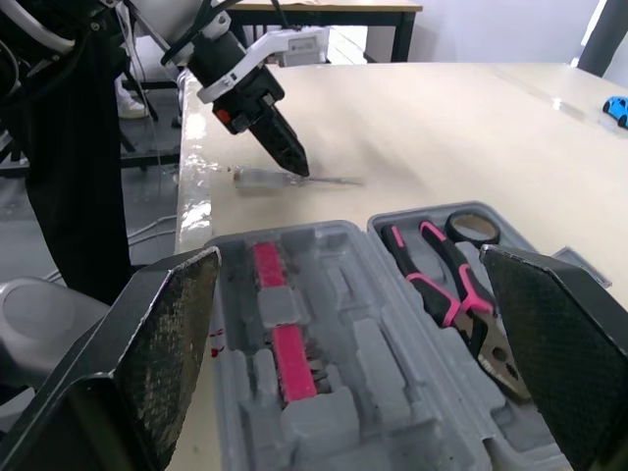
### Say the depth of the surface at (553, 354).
approximately 2.8 in

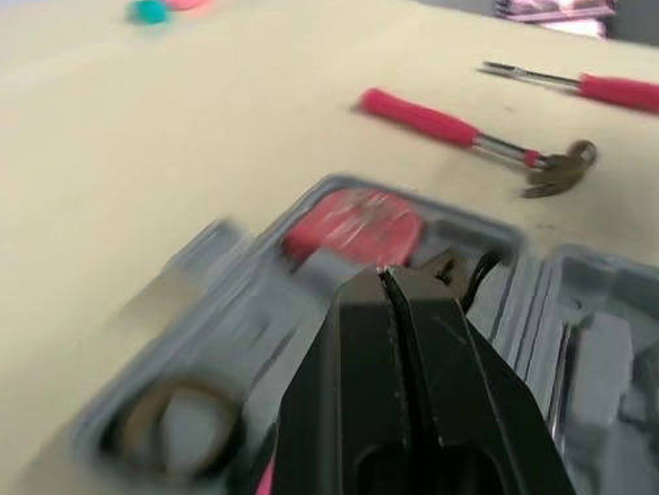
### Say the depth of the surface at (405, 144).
approximately 14.2 in

